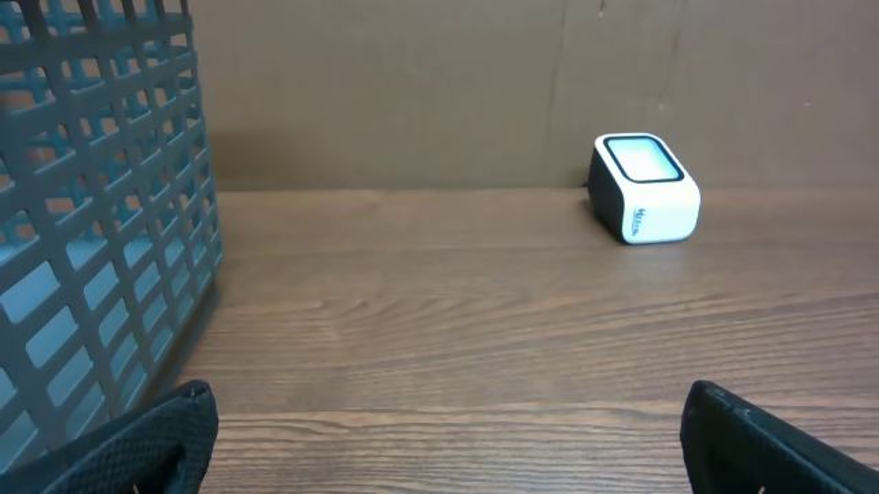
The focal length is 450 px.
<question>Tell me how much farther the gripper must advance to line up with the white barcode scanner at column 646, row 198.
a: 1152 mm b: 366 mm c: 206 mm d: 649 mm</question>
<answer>b: 366 mm</answer>
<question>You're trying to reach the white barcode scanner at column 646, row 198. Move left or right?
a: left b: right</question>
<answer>b: right</answer>
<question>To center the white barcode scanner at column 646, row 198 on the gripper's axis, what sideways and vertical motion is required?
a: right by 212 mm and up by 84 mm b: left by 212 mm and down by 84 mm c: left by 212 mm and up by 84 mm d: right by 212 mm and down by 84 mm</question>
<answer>d: right by 212 mm and down by 84 mm</answer>
